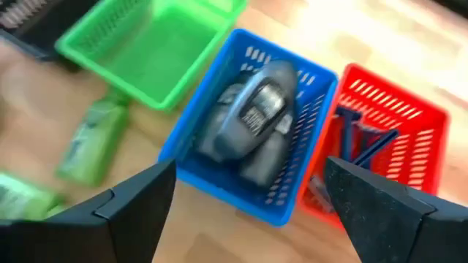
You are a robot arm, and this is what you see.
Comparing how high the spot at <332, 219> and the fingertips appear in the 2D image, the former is lower.
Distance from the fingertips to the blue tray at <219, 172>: 5 inches.
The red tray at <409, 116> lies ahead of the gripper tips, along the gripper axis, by 5 inches.
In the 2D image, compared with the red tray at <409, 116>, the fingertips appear lower.
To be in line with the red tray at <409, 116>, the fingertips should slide 7 inches to the right.
